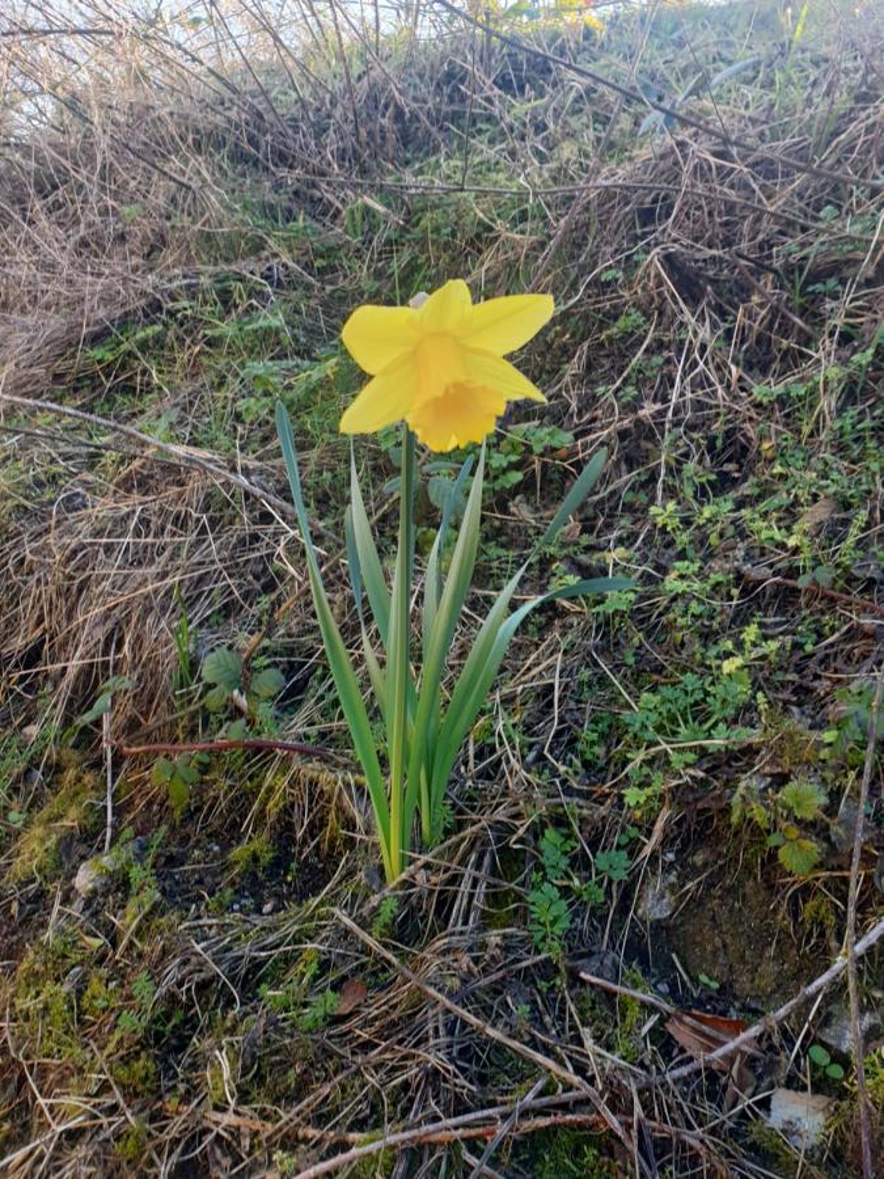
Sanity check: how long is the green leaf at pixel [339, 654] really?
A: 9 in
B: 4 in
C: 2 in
A
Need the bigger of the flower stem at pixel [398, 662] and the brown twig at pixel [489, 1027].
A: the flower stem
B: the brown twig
A
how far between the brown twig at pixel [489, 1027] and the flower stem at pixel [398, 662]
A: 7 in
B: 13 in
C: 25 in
A
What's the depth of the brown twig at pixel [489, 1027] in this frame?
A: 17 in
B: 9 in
A
